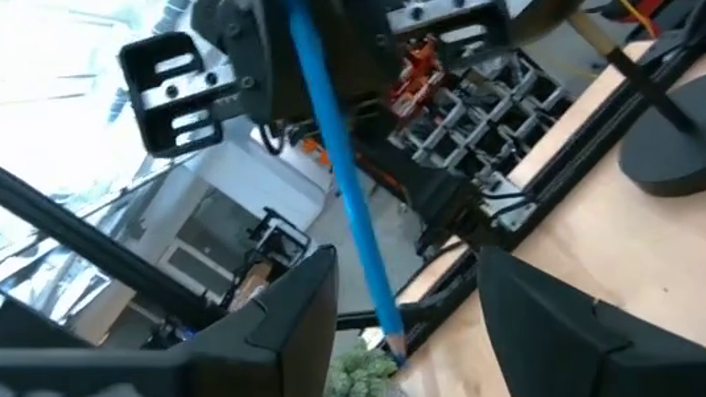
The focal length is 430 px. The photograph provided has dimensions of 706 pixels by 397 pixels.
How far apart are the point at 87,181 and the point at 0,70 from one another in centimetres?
137.6

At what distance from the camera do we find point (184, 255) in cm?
547.7

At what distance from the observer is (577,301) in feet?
0.241

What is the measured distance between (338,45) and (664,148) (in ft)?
1.411

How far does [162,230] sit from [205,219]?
0.504 meters

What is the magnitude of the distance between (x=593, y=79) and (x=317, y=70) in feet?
8.691

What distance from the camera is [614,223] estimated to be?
1.546 ft

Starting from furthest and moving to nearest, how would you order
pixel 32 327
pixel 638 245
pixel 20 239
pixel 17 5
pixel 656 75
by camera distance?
pixel 20 239
pixel 17 5
pixel 32 327
pixel 656 75
pixel 638 245

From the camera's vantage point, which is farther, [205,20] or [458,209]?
[458,209]

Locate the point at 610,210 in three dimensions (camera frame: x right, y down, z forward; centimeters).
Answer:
(30.3, 1.4, 49.1)

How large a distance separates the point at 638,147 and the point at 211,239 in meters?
5.521

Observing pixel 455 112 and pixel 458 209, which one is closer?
pixel 458 209

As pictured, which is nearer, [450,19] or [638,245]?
[450,19]

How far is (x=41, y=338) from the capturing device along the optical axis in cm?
175.0

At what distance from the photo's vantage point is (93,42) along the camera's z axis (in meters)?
3.804

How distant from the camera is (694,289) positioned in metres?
0.347

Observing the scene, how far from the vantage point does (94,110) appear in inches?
160.74

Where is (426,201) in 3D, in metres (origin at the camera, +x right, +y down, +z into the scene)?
(0.102, 0.003, 0.585)

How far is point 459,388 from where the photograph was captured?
0.521 metres

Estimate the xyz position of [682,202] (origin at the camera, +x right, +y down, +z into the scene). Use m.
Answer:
(0.327, 0.004, 0.410)

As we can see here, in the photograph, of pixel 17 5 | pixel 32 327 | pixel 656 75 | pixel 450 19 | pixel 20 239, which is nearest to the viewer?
pixel 450 19

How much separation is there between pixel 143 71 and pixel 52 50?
417.3 centimetres

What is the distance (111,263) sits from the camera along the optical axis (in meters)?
0.621
